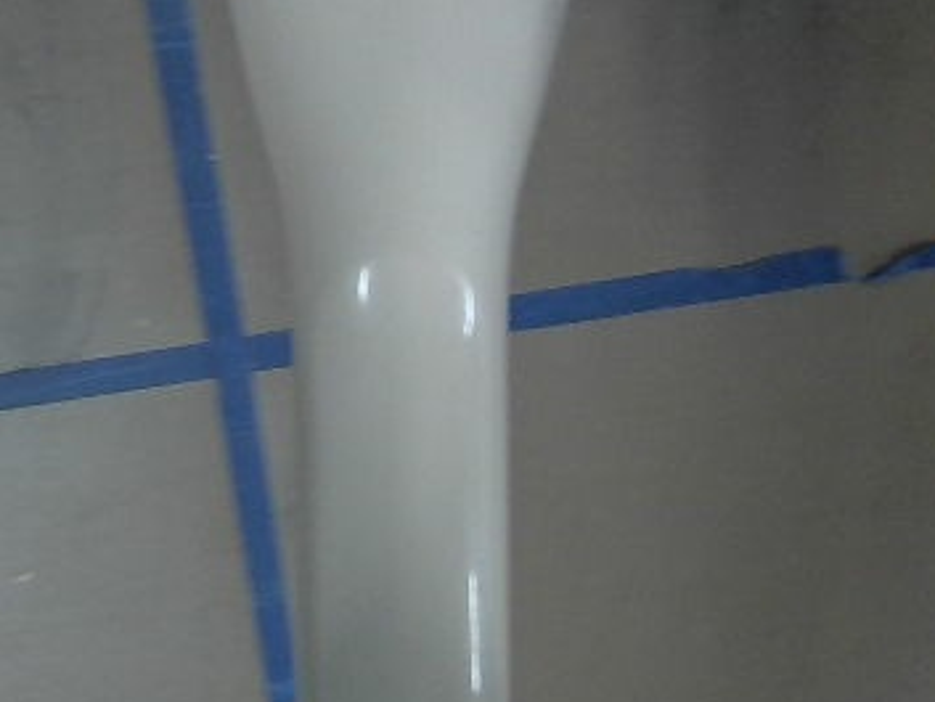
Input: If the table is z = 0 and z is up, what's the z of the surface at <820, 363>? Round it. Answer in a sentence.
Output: Its height is 0 cm.
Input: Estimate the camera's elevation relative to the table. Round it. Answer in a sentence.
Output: It's 28 cm up.
